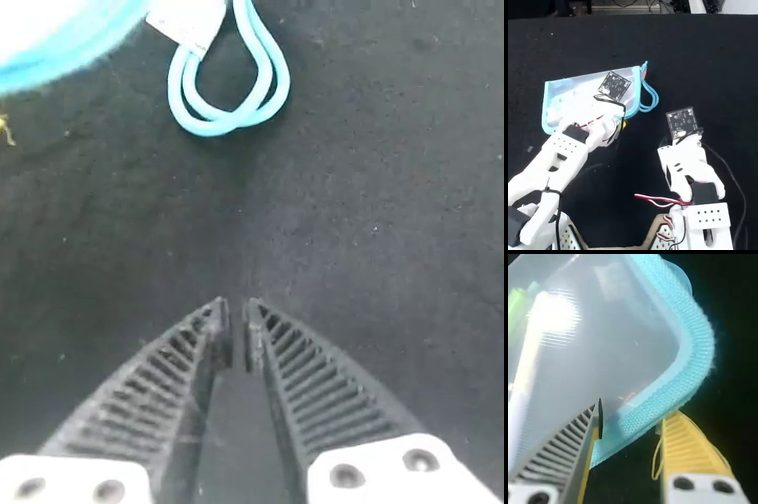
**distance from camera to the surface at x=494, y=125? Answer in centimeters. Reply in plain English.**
Approximately 22 centimeters.

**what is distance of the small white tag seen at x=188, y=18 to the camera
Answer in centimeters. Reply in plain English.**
About 22 centimeters.

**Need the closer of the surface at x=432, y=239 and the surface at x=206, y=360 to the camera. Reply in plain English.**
That would be the surface at x=206, y=360.

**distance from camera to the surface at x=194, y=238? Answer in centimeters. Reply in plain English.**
Maybe 20 centimeters.

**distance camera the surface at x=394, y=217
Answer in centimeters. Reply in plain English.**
20 centimeters or so.

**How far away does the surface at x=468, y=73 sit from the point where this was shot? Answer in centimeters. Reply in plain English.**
About 23 centimeters.

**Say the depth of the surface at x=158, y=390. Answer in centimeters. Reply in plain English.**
That's 10 centimeters.

